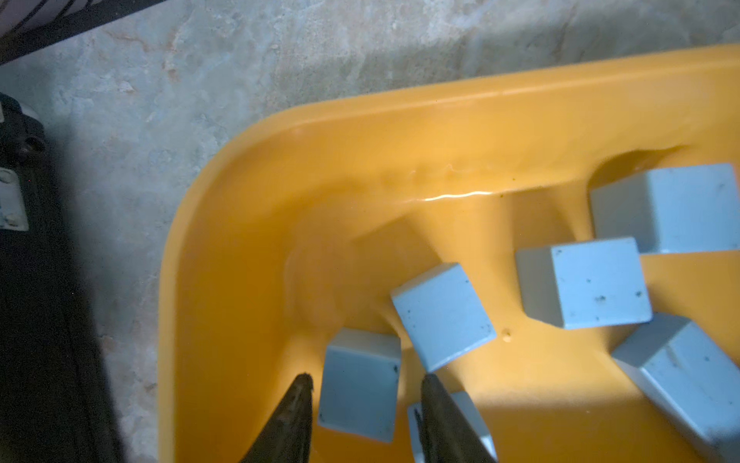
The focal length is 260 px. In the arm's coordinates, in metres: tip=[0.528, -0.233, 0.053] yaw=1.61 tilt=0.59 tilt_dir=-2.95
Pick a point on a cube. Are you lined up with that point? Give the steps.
Cube: at (360, 385)
Going straight down, the gripper lands at: (367, 375)
Error right in the image ≈ -0.003 m
Error up in the image ≈ -0.004 m
Image right, in the arm's axes = (cos(yaw), sin(yaw)) = (cos(1.61), sin(1.61)) = (-0.039, 0.999)
Image up, in the arm's axes = (-sin(yaw), cos(yaw)) = (-0.999, -0.039)
Move = error right × image right + error up × image up = -0.003 × (-0.039, 0.999) + (-0.004) × (-0.999, -0.039) = (0.004, -0.003) m
New position = tip + move = (0.528, -0.233) + (0.004, -0.003) = (0.532, -0.236) m
Length of the move = √(0.004² + (-0.003)²) = 0.005 m
Lined up (within 0.02 m)? 0.005 < 0.02, so yes
